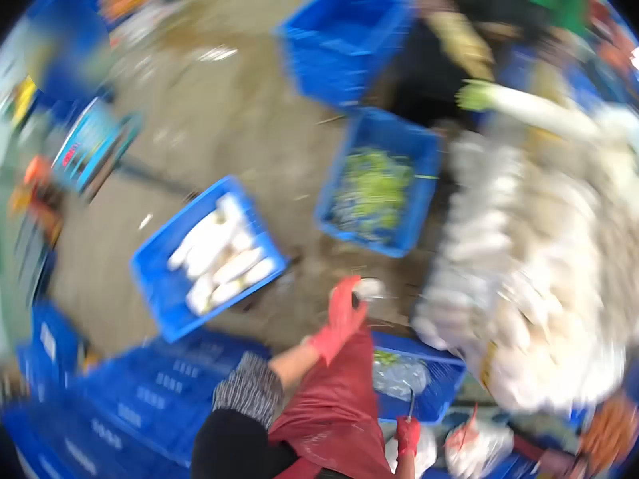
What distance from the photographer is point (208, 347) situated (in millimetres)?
1031

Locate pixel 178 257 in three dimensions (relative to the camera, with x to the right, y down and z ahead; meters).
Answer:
(-0.666, 0.081, 1.019)

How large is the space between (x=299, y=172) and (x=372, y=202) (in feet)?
1.340

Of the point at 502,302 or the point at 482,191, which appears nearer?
the point at 502,302

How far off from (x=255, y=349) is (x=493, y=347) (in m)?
1.156

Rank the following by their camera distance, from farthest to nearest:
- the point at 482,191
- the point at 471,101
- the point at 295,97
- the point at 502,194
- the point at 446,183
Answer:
the point at 295,97
the point at 446,183
the point at 482,191
the point at 502,194
the point at 471,101

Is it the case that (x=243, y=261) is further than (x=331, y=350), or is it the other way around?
(x=243, y=261)

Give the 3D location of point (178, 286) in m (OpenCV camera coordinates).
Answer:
(-0.668, 0.221, 1.005)

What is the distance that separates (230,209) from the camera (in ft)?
2.837

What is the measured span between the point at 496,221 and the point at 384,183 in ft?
2.097

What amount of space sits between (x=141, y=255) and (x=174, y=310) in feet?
0.876

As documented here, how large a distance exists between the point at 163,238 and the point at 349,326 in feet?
2.663

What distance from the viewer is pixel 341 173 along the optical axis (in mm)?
1174

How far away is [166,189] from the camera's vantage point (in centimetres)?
141.1

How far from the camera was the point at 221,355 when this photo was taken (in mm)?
1007

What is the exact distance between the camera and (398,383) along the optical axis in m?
1.118

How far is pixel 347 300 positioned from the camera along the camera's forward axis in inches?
21.01

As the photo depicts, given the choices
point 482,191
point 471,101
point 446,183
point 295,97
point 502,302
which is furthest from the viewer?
point 295,97

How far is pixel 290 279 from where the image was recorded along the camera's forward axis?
125.0 cm

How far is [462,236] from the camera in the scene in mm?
856

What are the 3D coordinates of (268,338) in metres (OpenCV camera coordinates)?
(-0.295, 0.567, 1.309)

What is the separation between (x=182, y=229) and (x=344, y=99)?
98.5 centimetres
